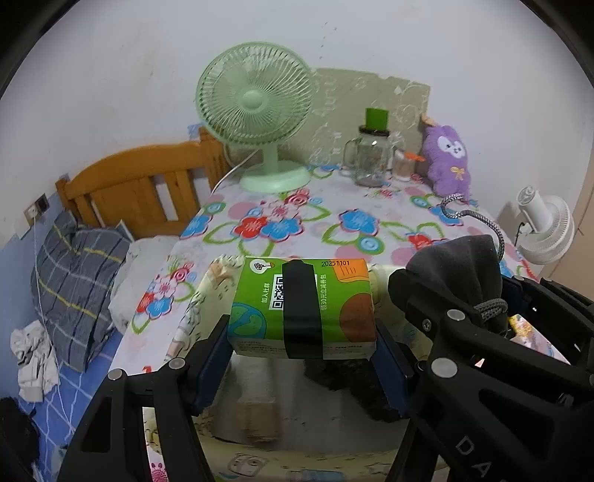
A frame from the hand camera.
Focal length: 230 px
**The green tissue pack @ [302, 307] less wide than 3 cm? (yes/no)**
no

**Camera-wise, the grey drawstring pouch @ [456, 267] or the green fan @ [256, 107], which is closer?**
Looks like the grey drawstring pouch.

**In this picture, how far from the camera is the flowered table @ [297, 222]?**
That's 39.7 cm.

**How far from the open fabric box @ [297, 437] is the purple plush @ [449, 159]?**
Looks like 62.9 cm.

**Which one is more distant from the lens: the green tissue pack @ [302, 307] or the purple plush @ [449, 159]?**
The purple plush is more distant.

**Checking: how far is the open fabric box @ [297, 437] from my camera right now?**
Somewhere near 15.2 cm.

